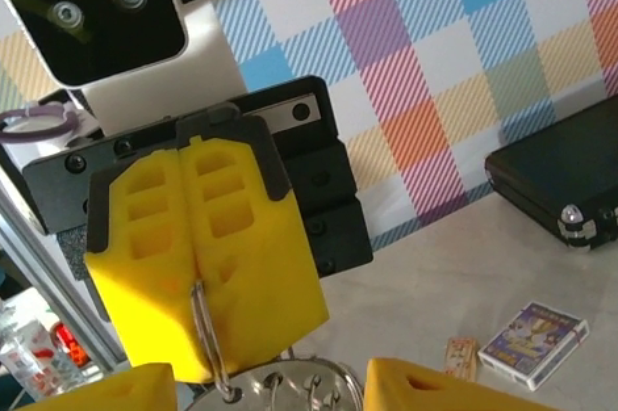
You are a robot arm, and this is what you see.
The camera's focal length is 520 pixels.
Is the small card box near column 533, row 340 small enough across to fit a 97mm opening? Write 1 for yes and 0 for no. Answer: 1
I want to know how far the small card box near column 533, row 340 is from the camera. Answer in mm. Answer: About 503mm
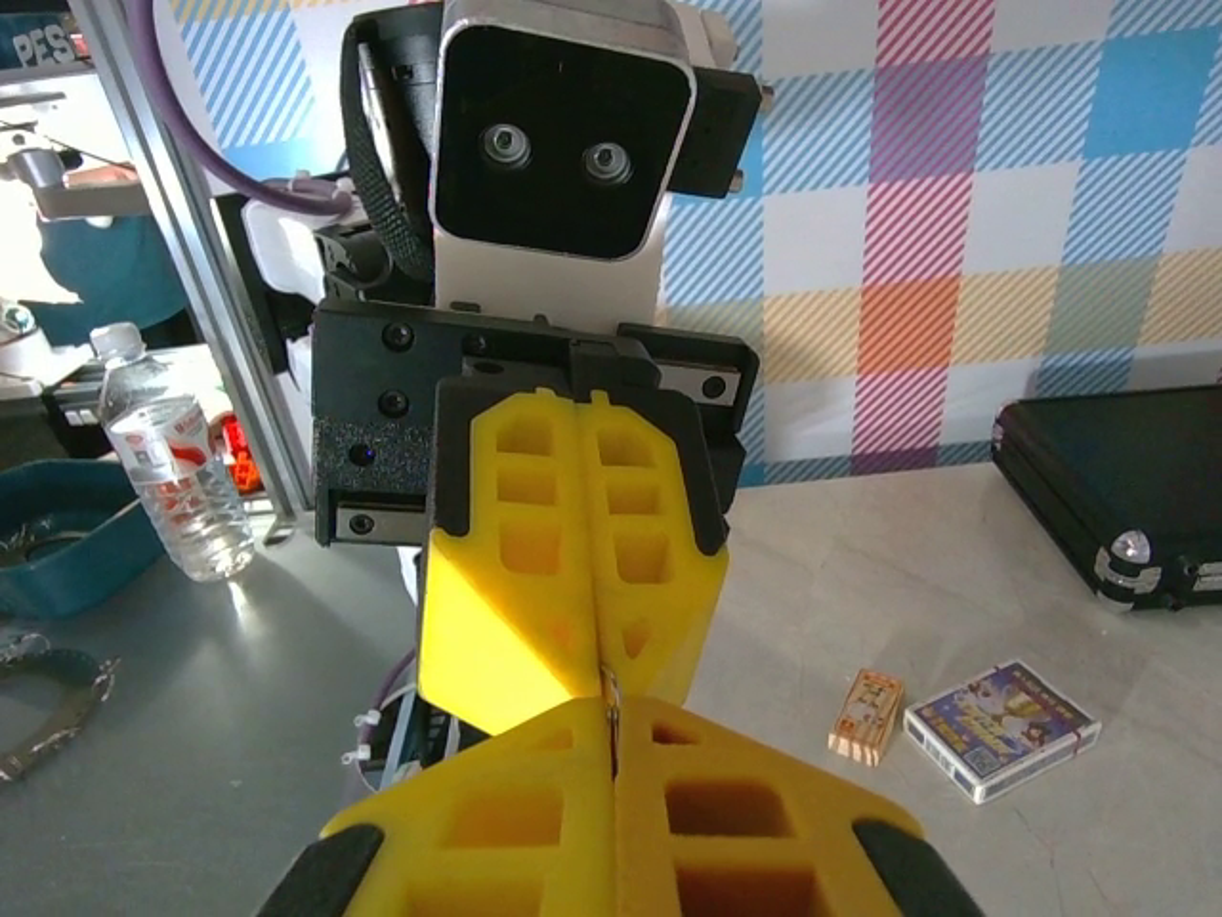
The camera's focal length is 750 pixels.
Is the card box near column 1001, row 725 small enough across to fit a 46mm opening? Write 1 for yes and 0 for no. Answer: 0
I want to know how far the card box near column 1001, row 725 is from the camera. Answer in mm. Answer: About 428mm
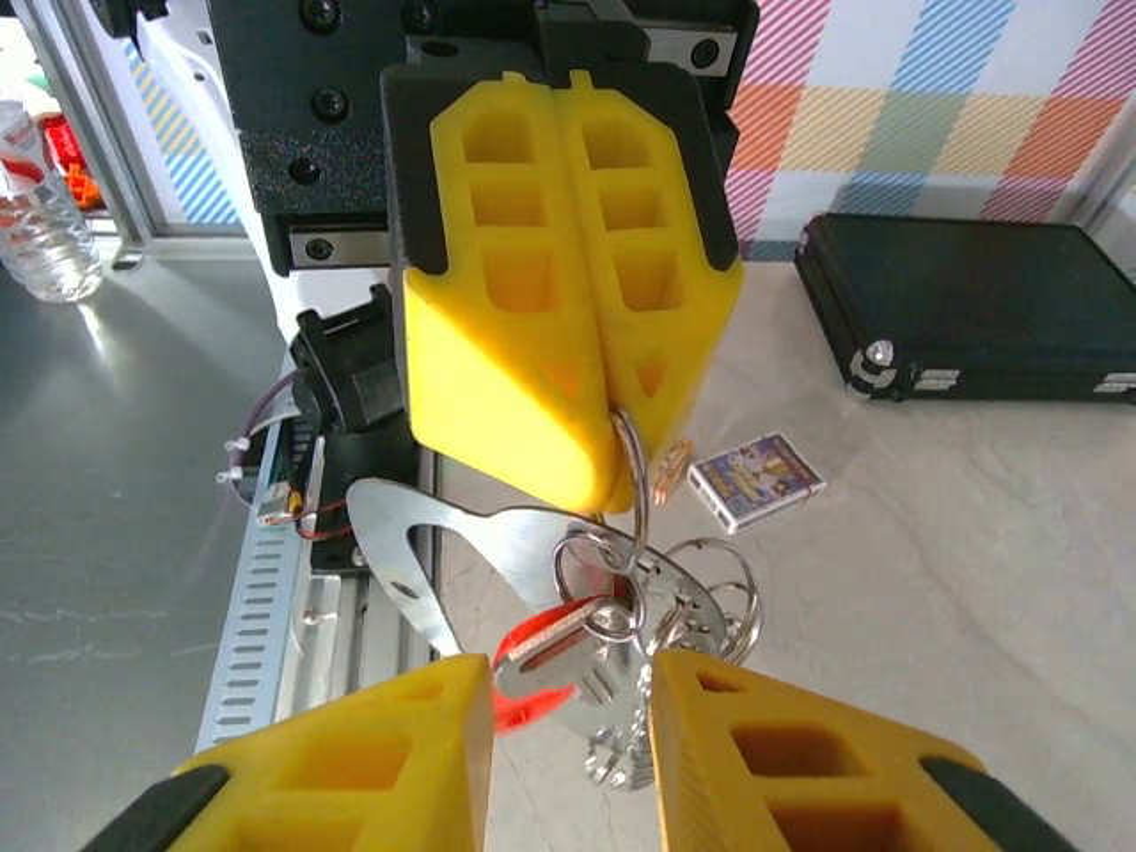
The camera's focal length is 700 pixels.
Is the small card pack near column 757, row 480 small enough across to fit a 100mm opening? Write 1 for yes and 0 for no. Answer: 1
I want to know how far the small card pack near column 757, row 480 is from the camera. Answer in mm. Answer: About 528mm
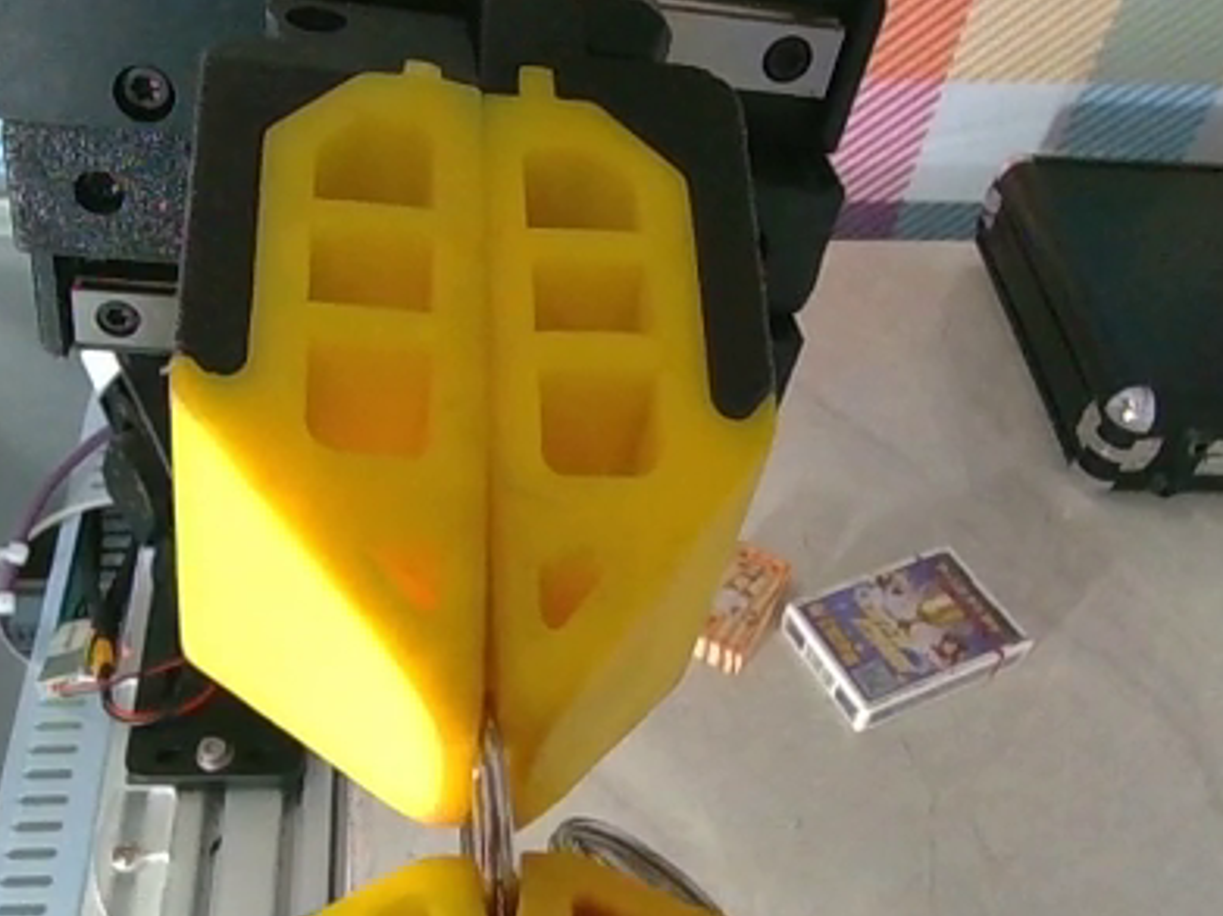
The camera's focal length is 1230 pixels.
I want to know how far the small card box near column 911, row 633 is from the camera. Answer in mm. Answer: About 524mm
